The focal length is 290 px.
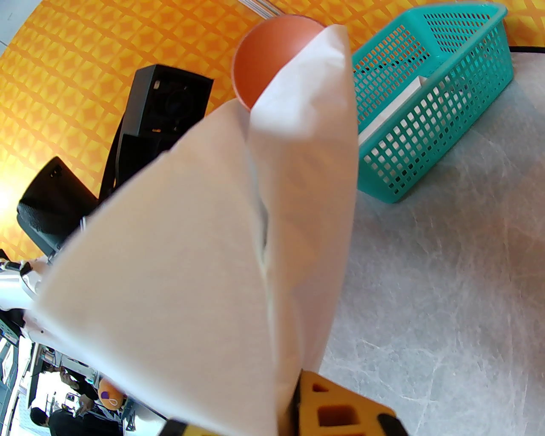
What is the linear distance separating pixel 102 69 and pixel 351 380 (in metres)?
0.767

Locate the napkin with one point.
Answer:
[191,255]

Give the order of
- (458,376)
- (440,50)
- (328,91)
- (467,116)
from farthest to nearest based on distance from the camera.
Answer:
1. (440,50)
2. (467,116)
3. (458,376)
4. (328,91)

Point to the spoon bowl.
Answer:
(264, 58)

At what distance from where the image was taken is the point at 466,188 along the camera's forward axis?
0.806ft

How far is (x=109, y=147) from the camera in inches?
21.99

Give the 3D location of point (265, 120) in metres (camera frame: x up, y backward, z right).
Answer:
(0.035, -0.082, -0.003)

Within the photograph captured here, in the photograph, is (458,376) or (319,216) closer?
(319,216)

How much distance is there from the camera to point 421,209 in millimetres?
286

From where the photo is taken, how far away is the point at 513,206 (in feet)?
0.620

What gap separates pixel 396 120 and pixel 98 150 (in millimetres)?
628

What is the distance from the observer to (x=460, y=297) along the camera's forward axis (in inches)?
7.96

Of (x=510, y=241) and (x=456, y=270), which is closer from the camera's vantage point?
(x=510, y=241)

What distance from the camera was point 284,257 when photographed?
0.077 meters

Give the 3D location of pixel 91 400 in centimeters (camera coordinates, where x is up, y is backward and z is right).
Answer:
(-86.0, -102.7, -96.0)

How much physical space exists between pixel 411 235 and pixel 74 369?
56.74 inches

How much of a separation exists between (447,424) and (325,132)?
0.222m

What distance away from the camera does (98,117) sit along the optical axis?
1.722ft

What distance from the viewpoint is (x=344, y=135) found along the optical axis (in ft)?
0.263
